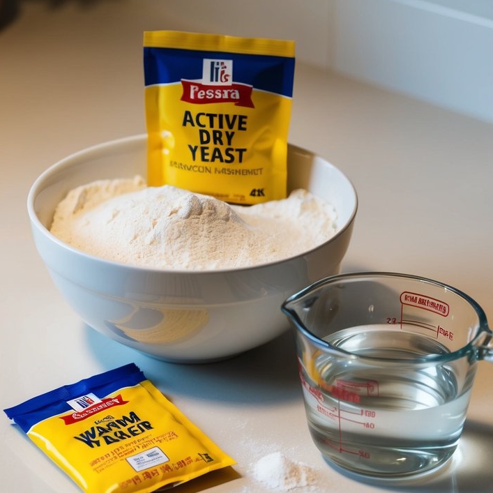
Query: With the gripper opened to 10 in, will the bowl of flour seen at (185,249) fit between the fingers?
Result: Yes
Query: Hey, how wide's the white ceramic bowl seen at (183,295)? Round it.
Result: ~7 in
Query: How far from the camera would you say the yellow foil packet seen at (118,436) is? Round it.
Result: ~34 in
